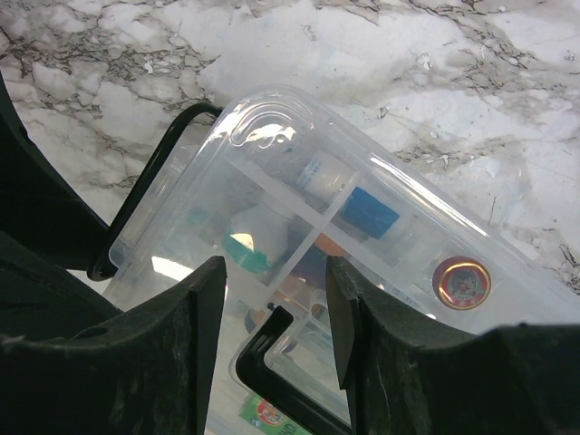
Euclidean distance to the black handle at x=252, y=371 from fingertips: 0.055 meters
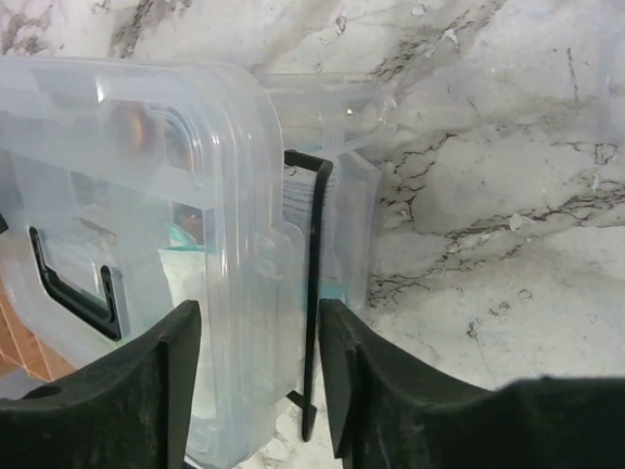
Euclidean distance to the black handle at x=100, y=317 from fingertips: 0.093 meters
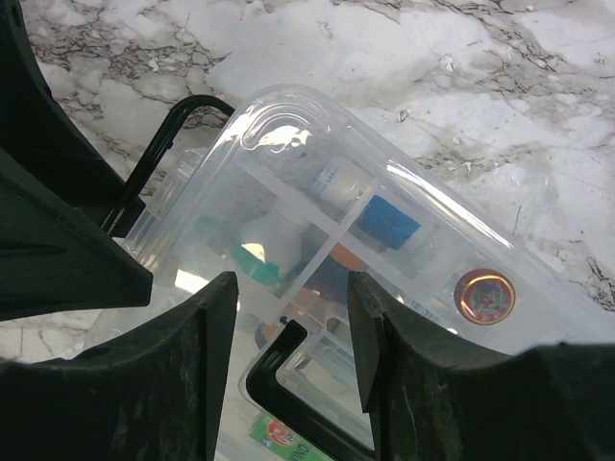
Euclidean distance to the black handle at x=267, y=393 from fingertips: 0.055 meters
